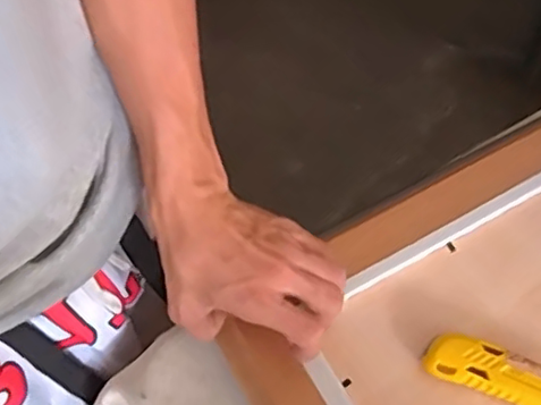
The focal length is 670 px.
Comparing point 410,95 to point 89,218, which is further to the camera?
point 410,95

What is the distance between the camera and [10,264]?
1.281 ft

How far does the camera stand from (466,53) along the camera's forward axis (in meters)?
1.608

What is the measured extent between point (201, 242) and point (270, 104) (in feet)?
3.729

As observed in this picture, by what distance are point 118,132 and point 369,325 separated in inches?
8.61

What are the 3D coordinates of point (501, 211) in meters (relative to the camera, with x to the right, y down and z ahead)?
(0.179, 0.007, 0.519)

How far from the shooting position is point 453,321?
477mm

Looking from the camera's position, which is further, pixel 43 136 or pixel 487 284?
pixel 487 284

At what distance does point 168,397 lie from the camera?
1.581ft

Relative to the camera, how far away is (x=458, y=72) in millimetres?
1558

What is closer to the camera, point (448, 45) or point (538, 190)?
point (538, 190)

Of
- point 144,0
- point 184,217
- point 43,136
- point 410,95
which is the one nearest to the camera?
point 43,136

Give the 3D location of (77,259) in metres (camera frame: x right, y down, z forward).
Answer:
(-0.123, 0.036, 0.430)

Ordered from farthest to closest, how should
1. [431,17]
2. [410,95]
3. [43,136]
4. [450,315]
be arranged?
[431,17] → [410,95] → [450,315] → [43,136]

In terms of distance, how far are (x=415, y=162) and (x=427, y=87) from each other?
21.5cm

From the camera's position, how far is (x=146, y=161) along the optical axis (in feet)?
1.372

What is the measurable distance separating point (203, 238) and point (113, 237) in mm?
77

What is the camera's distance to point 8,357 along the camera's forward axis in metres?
0.488

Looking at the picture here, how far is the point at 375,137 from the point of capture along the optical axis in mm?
1459

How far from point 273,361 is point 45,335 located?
16.9cm

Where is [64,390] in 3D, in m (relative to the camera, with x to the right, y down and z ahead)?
(-0.169, 0.155, 0.556)

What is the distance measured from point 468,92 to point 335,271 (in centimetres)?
116.7

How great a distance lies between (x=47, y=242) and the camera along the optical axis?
0.396 metres
